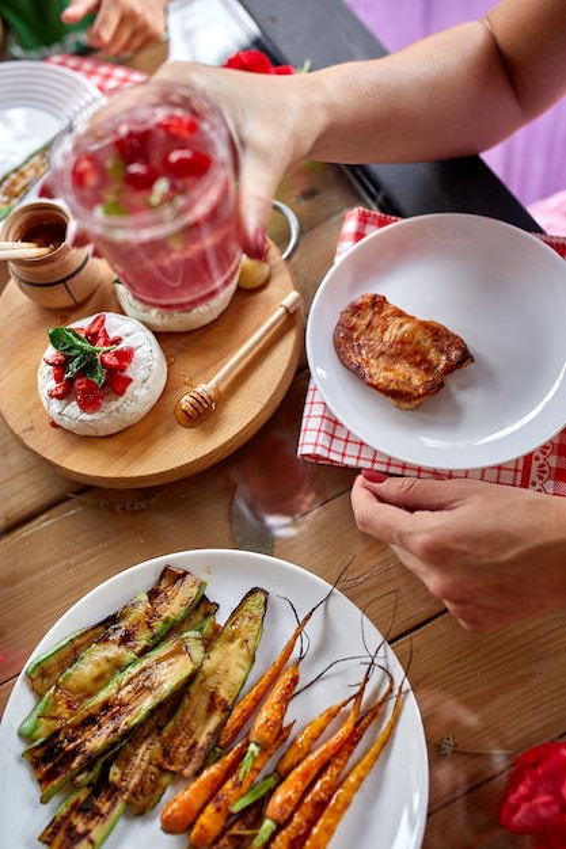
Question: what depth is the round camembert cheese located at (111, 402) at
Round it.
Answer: about 102 cm

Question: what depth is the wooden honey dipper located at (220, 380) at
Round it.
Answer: about 104 cm

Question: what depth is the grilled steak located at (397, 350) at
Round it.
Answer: about 101 cm

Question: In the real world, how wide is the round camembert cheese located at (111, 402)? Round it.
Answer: about 10 cm

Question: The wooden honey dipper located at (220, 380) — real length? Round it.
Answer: about 14 cm

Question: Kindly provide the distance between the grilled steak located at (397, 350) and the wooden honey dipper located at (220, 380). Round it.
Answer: about 15 cm

